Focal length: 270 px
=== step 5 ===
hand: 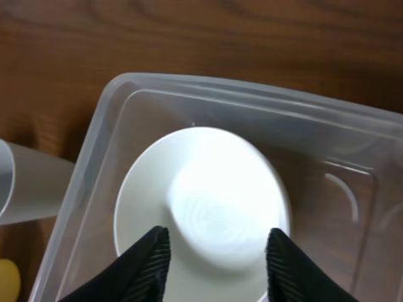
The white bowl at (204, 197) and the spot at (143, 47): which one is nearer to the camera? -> the white bowl at (204, 197)
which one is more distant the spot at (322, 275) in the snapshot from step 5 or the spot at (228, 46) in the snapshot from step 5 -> the spot at (228, 46) in the snapshot from step 5
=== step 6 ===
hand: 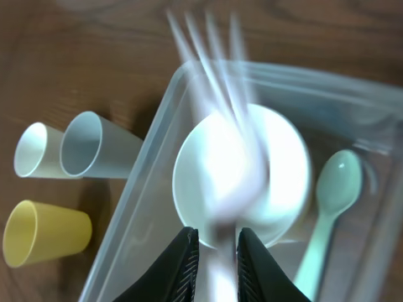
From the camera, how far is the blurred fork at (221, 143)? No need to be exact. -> 24 centimeters
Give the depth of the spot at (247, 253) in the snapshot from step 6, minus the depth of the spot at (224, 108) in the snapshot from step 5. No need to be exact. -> -8 centimeters
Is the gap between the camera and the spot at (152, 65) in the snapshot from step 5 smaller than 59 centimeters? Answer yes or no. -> yes
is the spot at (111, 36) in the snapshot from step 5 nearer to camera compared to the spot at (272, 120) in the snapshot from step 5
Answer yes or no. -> no
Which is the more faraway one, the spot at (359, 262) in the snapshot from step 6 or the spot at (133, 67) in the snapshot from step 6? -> the spot at (133, 67) in the snapshot from step 6
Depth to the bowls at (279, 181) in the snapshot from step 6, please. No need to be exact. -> 21 centimeters
